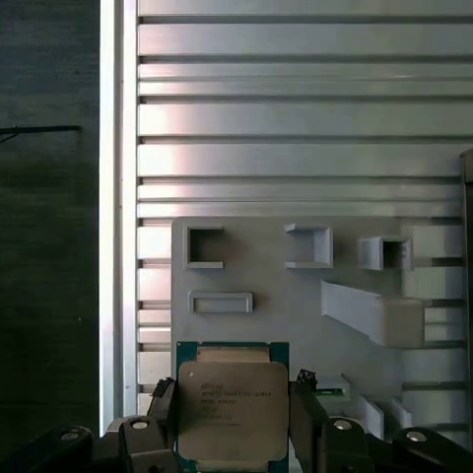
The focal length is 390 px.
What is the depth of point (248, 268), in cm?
36.8
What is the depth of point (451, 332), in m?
0.373
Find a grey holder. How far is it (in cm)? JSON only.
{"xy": [379, 253], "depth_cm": 32.9}
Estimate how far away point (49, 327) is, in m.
1.207
